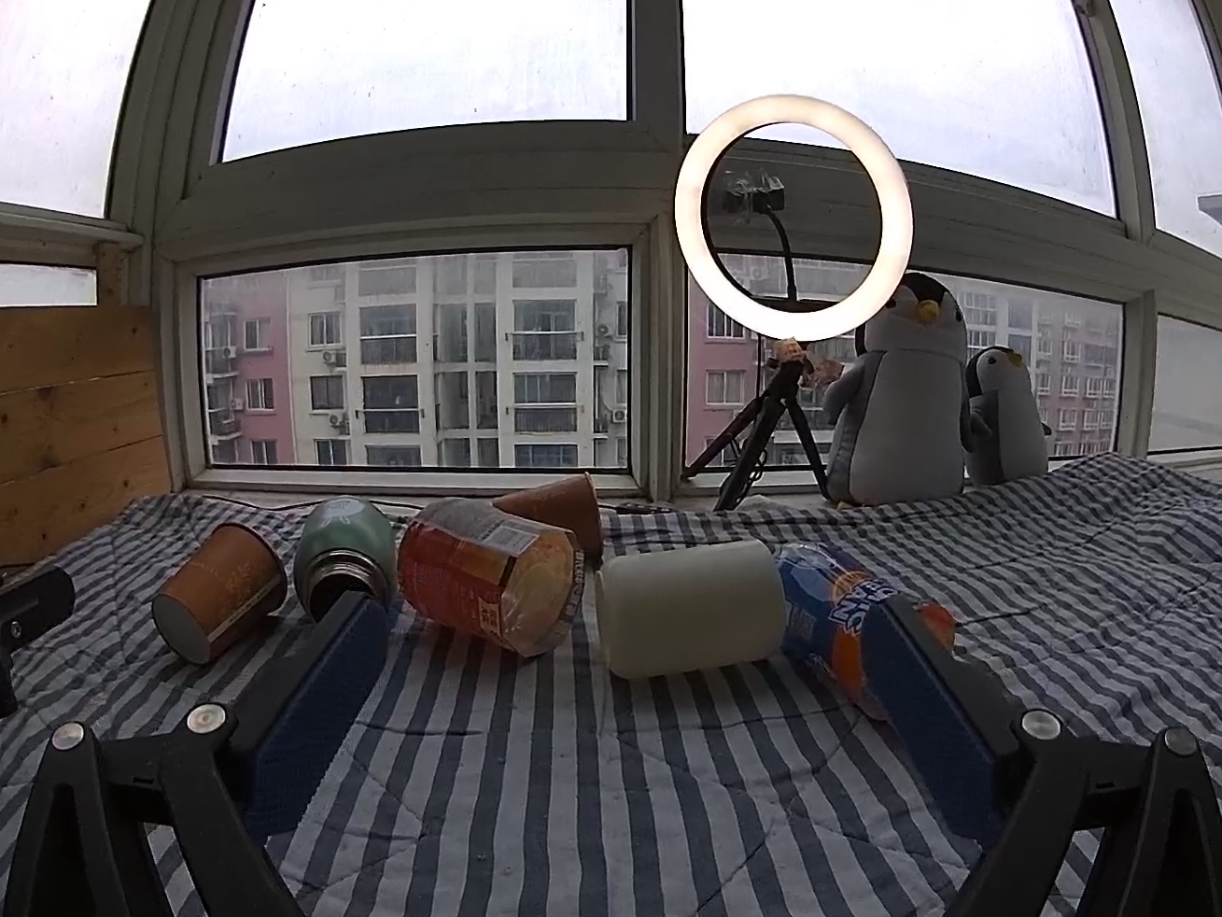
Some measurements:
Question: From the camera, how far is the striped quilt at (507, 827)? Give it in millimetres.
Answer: Close to 191 mm.

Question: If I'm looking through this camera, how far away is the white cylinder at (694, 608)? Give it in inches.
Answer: That's 11.8 in.

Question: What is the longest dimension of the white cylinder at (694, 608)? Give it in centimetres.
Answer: My estimate is 10.3 cm.

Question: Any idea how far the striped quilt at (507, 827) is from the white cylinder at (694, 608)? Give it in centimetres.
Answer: Close to 15.3 cm.

